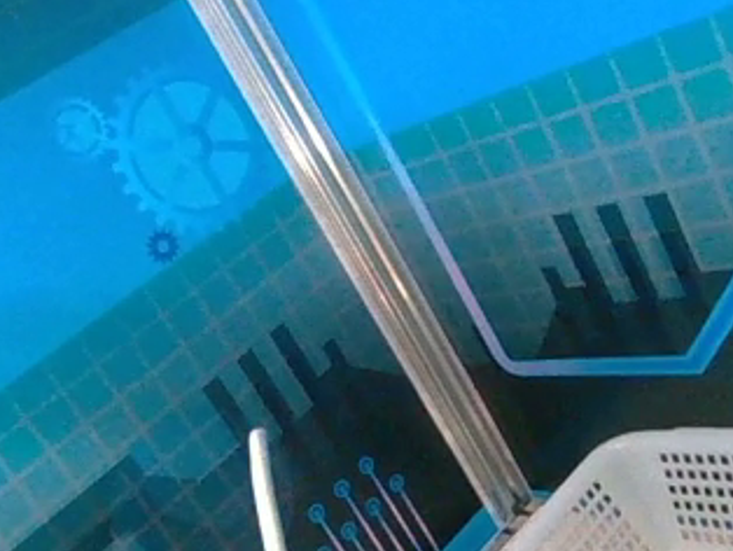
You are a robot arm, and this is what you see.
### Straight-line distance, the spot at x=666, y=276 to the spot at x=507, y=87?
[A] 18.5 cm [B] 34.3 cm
A

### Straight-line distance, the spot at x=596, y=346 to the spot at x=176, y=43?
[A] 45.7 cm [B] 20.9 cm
A

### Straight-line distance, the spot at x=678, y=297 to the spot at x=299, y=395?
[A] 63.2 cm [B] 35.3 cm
B

